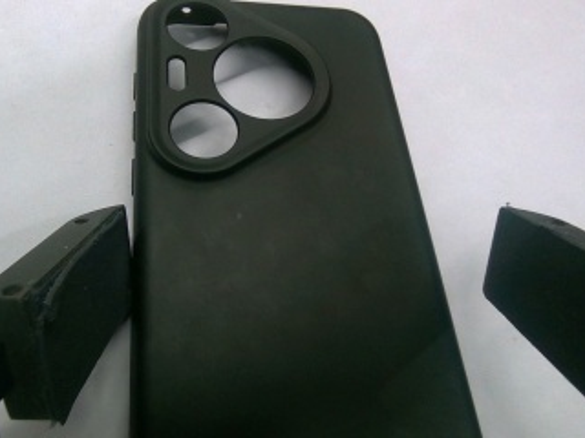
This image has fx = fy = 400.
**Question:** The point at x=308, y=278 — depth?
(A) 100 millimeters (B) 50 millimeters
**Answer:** (A)

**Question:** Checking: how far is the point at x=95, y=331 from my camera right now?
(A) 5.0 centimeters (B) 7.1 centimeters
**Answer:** (B)

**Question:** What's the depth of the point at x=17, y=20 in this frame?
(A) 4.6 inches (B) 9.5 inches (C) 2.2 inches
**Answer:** (A)

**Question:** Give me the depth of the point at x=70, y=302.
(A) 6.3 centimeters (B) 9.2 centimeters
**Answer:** (A)

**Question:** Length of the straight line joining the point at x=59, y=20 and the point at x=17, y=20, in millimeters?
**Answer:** 12 millimeters

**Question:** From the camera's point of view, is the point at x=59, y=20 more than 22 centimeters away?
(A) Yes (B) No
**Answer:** (B)

